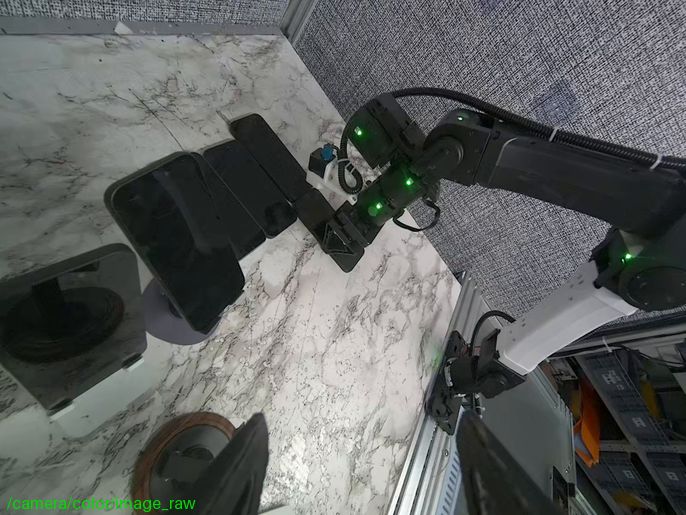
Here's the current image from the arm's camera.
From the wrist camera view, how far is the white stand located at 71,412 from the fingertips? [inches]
11.5 inches
